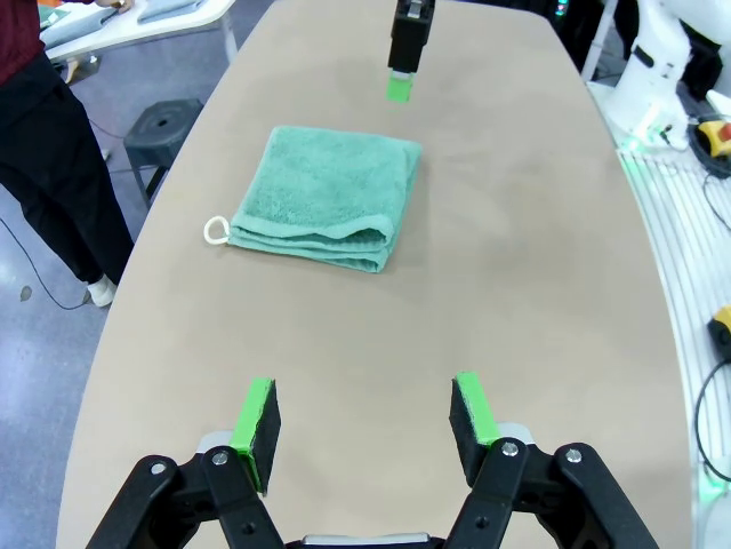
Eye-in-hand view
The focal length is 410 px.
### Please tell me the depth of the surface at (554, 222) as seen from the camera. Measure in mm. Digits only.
424

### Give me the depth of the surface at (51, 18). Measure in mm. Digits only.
979

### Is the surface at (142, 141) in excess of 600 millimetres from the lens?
yes

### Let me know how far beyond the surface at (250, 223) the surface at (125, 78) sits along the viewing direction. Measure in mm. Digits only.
1793

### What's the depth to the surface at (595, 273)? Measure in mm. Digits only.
391

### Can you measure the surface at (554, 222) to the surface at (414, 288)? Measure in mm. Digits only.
184

